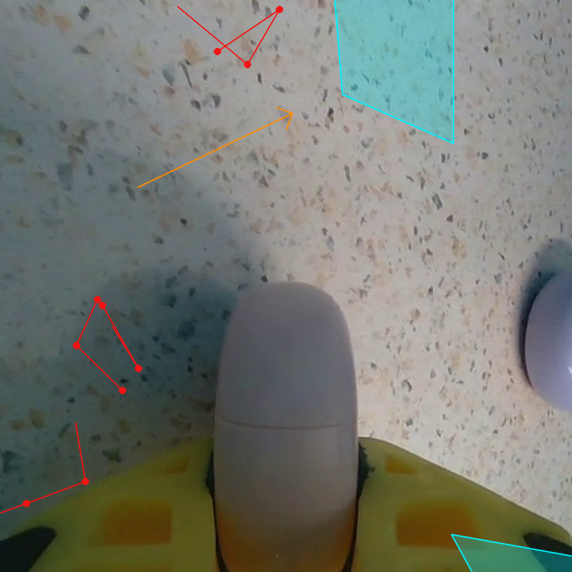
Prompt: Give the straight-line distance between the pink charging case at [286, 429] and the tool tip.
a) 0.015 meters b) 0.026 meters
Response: b) 0.026 meters

